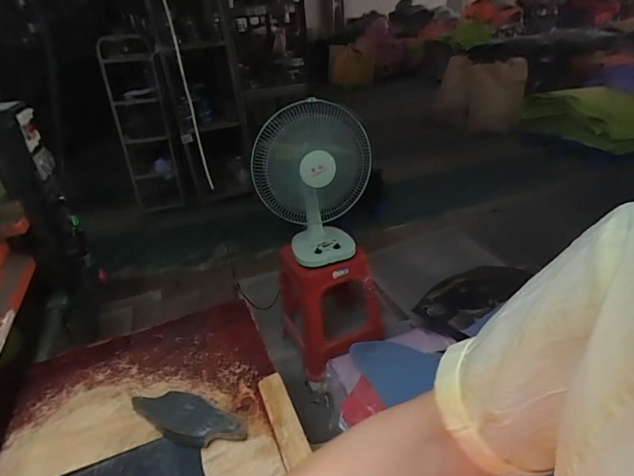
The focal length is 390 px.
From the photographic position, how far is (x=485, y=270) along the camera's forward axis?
1.792 meters

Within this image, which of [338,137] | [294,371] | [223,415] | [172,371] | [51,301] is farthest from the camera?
[294,371]

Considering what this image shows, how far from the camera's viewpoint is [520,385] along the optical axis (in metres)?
0.235

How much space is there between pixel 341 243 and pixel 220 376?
987 mm

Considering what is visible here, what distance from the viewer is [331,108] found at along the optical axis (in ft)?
4.067

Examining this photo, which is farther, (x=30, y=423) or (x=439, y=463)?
(x=30, y=423)

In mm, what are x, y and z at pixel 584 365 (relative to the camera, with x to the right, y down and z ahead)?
(135, 65, 196)

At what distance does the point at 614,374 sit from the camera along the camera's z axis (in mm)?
186

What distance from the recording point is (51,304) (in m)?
0.785

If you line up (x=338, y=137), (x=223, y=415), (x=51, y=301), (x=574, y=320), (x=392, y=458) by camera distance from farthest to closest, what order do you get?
(x=338, y=137)
(x=51, y=301)
(x=223, y=415)
(x=392, y=458)
(x=574, y=320)

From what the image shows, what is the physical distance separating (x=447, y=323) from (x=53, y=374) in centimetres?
136.9

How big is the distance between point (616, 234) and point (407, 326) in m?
1.787

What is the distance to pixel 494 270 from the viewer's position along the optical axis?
5.808 ft

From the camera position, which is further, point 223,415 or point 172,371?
point 172,371

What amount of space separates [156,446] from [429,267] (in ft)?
5.805

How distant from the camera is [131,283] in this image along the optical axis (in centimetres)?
202.7

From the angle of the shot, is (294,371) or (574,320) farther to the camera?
(294,371)

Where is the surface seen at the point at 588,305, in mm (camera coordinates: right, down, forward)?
(143, 36, 203)

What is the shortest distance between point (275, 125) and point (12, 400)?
1.009 meters

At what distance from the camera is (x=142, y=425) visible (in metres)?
0.532

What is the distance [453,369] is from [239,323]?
0.467m

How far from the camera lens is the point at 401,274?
203.0 cm

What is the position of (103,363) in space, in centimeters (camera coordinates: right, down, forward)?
(-35.3, 20.7, 64.0)
